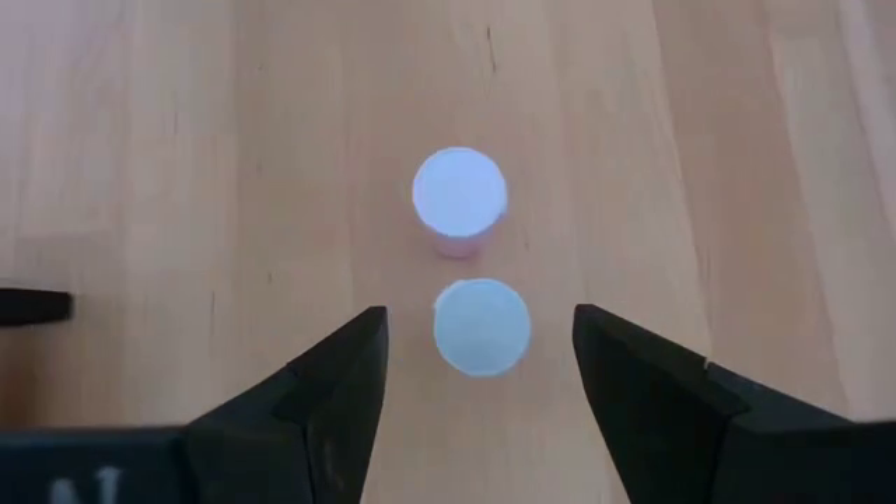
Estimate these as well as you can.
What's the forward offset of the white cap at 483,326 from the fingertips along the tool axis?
Around 10 mm forward.
